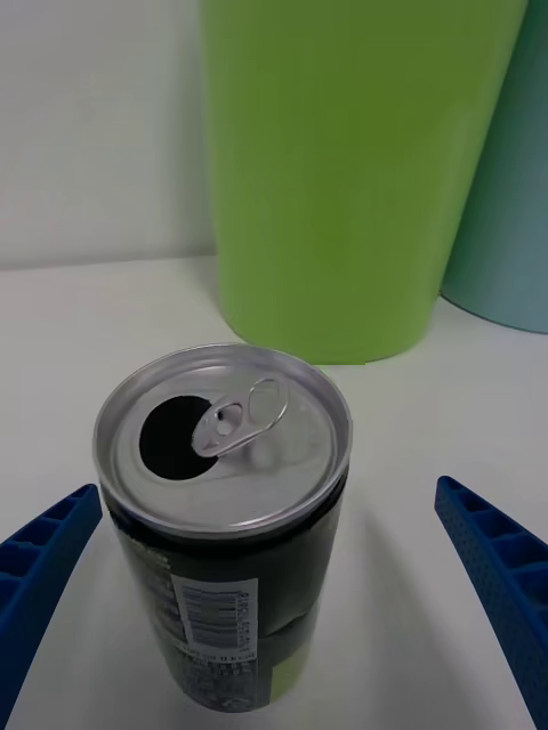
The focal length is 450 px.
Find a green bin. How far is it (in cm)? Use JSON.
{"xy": [341, 171], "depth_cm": 20.6}
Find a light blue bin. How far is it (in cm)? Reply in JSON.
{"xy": [507, 229], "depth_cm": 28.4}
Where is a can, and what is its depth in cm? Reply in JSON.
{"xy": [223, 519], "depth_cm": 7.8}
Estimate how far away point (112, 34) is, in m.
0.291
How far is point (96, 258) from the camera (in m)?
0.383
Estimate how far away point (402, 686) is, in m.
0.143
